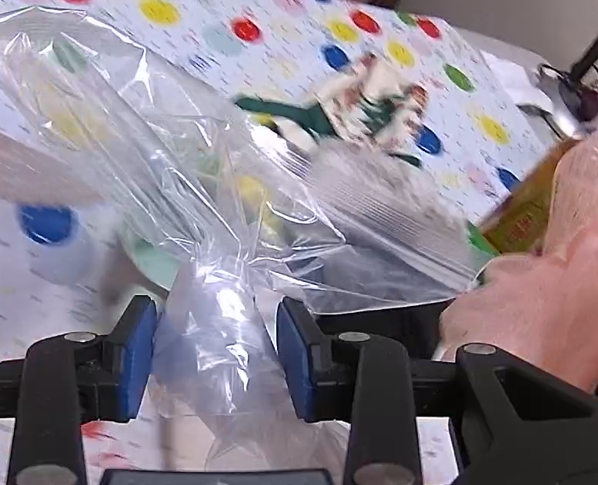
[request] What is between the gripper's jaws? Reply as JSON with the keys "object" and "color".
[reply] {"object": "plastic bag", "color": "clear"}
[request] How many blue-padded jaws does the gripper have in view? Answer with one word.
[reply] Two
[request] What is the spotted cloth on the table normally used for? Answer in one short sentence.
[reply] It is used to cover and protect a table.
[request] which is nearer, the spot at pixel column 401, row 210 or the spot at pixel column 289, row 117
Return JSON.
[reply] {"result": "spot at pixel column 401, row 210"}
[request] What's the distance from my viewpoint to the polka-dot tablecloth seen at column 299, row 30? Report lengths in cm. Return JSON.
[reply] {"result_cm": 62.0}
